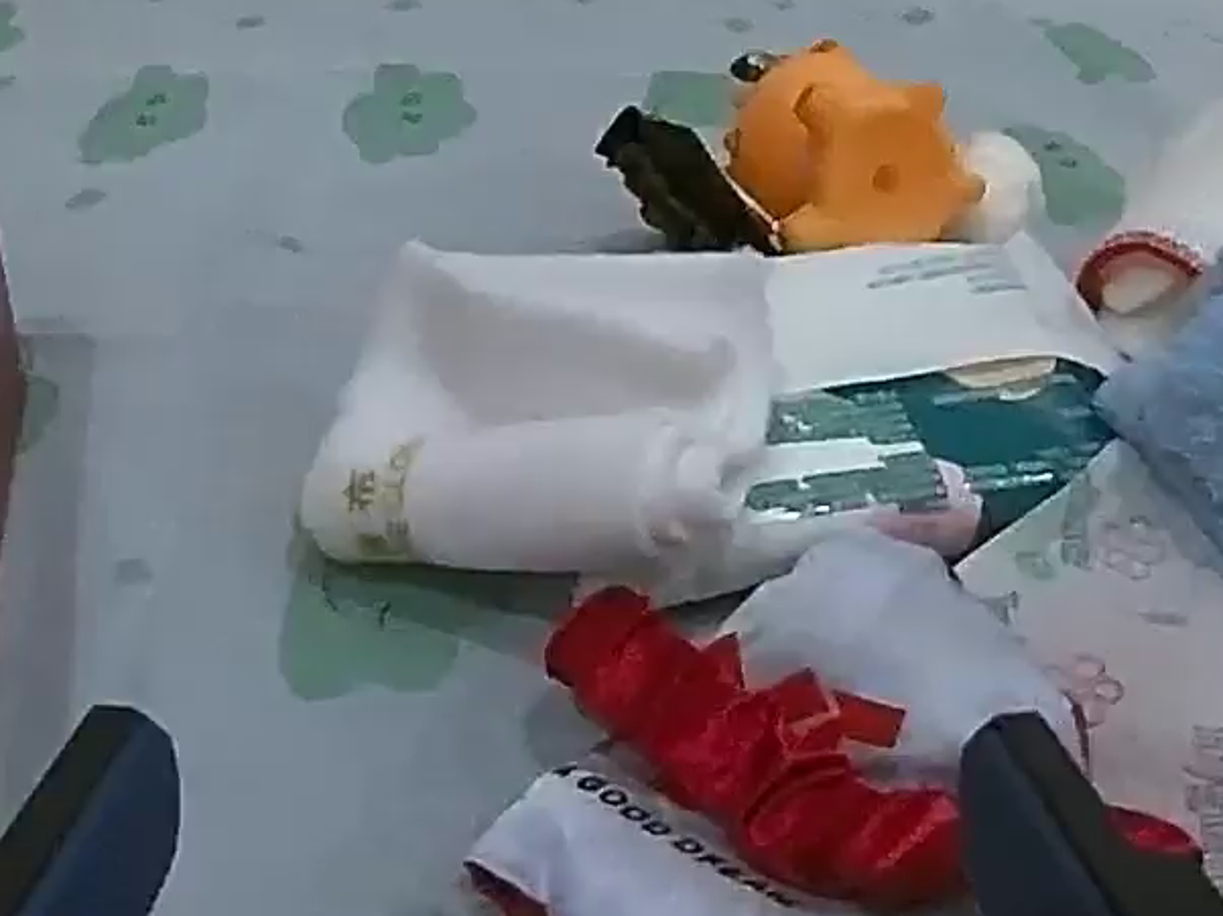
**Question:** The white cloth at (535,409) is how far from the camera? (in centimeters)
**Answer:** Roughly 22.5 cm

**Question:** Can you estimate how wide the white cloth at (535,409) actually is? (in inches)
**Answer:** Roughly 3.2 in

